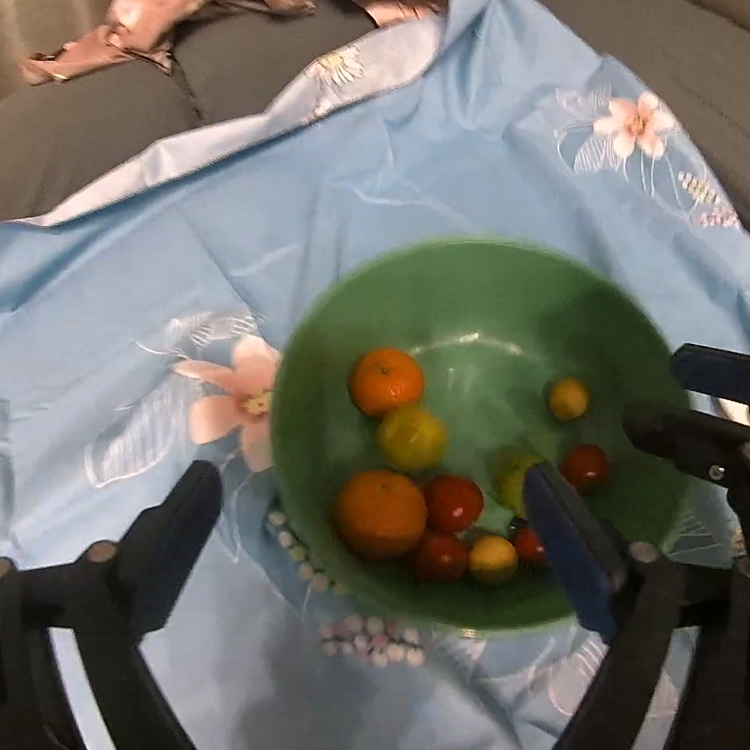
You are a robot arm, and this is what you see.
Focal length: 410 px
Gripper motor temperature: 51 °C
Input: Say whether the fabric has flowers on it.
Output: Yes, it has flowers on it.
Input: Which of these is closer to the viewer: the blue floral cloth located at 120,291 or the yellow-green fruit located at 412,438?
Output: yellow-green fruit
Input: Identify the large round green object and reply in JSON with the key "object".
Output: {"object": "bowl"}
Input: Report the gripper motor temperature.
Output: 51 °C
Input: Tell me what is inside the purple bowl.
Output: The bowl is green, not purple; it holds fruit.
